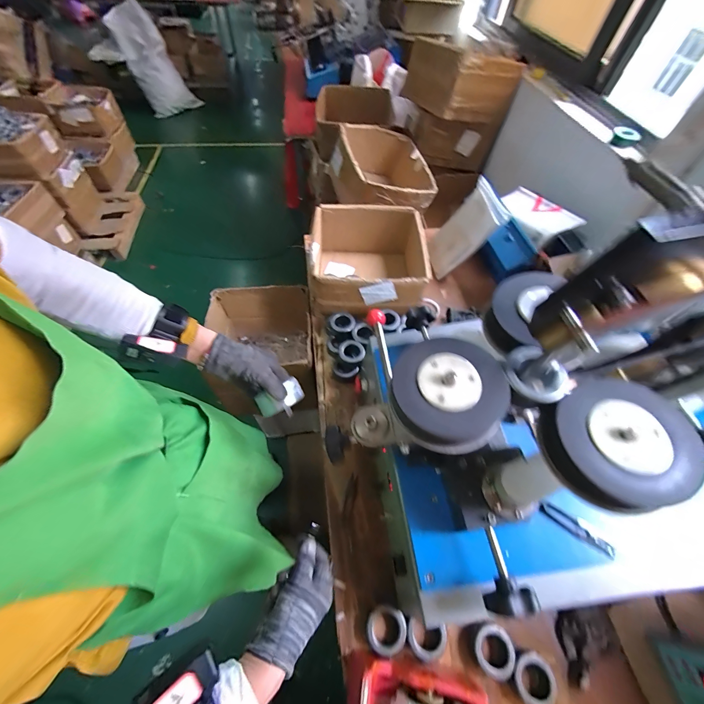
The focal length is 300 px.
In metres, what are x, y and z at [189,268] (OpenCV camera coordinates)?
(-1.100, -0.566, 2.058)

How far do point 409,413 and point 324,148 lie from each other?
4.640ft

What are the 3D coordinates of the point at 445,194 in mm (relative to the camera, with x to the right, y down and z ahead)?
(438, -740, 1427)

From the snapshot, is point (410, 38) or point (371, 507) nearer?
point (371, 507)

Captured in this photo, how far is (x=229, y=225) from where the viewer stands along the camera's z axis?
7.468ft

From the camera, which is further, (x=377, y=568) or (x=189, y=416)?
(x=377, y=568)

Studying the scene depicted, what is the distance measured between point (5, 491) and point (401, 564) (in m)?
0.50

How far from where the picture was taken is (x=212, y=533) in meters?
0.39

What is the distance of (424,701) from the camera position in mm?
439

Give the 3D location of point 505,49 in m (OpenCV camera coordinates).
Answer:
(0.581, -1.147, 1.150)

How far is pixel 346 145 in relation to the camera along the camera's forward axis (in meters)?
1.05

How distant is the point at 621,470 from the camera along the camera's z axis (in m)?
0.30

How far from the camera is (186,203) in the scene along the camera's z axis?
2.33 metres

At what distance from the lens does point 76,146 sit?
6.248 ft

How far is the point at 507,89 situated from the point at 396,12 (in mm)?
834

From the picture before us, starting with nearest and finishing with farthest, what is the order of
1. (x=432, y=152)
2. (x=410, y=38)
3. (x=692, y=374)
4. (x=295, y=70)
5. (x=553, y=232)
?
(x=692, y=374), (x=553, y=232), (x=432, y=152), (x=410, y=38), (x=295, y=70)

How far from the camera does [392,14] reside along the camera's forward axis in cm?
144.1

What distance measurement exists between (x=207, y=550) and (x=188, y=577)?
31 mm

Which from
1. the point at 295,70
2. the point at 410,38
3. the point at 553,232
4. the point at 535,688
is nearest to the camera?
the point at 535,688

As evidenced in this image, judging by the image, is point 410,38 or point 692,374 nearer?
point 692,374

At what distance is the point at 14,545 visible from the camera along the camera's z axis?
0.17m

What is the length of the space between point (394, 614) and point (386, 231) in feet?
3.13

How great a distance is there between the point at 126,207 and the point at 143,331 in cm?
225.6
